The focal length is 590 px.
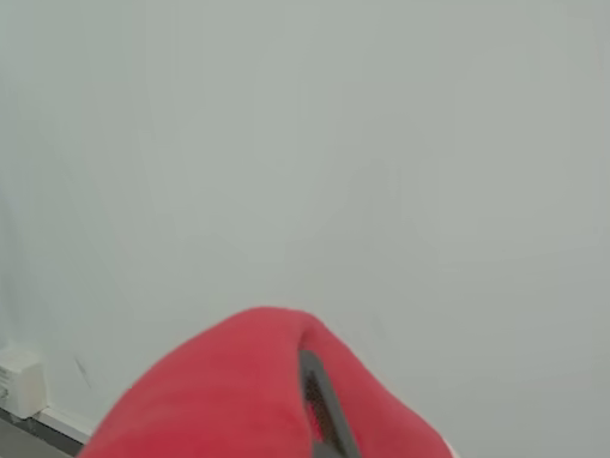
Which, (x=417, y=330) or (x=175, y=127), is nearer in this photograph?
(x=417, y=330)

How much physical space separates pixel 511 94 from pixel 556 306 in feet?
0.56

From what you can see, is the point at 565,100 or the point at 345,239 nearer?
the point at 565,100

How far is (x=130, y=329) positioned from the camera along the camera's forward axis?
76.2 cm

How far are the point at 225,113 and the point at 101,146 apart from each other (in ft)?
0.64

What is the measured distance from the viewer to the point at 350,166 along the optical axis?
548 mm

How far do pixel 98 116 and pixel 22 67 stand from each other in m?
0.14

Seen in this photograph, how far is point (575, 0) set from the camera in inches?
17.07

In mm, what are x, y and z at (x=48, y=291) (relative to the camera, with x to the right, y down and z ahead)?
(-375, 89, 838)

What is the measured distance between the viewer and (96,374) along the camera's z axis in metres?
0.83

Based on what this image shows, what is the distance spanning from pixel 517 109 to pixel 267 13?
0.778 feet

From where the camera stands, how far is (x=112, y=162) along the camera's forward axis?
2.323 ft

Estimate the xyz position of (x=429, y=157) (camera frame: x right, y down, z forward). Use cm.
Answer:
(10.2, -5.8, 50.9)

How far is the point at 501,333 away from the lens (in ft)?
1.66

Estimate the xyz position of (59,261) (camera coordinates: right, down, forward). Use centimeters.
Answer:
(-34.3, 4.4, 80.8)

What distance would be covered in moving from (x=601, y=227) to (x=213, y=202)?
14.66 inches

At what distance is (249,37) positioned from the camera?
575mm

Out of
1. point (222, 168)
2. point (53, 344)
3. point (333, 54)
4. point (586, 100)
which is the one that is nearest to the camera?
point (586, 100)

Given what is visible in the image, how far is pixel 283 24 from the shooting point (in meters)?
0.56

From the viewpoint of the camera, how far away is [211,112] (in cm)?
61.6

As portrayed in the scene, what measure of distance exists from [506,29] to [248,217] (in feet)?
0.96

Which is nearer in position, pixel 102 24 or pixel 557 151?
pixel 557 151

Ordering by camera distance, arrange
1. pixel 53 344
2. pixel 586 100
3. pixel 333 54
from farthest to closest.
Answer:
pixel 53 344 > pixel 333 54 > pixel 586 100
